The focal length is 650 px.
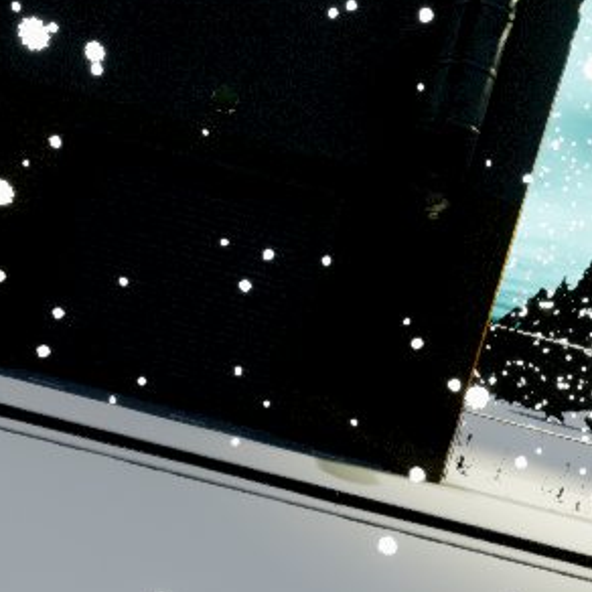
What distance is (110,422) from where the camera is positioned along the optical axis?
937 cm

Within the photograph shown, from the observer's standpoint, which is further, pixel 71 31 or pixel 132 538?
pixel 71 31

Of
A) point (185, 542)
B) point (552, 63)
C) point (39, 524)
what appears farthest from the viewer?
point (552, 63)

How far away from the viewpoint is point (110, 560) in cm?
532

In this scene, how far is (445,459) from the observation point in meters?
11.3

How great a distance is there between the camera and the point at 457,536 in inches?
347

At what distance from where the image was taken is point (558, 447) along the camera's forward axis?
1048 inches

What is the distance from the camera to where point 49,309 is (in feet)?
39.2

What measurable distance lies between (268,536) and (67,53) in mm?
9081

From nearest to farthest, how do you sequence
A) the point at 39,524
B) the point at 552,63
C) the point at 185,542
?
the point at 39,524 → the point at 185,542 → the point at 552,63

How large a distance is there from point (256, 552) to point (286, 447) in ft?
15.2

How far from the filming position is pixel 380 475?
10.7 m

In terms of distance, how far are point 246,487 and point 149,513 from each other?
6.69 feet

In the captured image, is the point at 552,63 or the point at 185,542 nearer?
the point at 185,542

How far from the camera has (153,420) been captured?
10281 millimetres

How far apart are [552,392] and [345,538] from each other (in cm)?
3960

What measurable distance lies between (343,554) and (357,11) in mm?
9132

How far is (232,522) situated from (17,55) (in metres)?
9.08

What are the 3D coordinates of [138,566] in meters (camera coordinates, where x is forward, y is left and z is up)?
(5.34, 1.39, -2.39)

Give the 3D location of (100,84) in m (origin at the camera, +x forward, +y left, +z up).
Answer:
(11.80, 3.43, 3.55)

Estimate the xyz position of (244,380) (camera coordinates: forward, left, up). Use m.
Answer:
(12.00, 0.99, -1.65)

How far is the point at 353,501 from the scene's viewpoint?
29.3ft
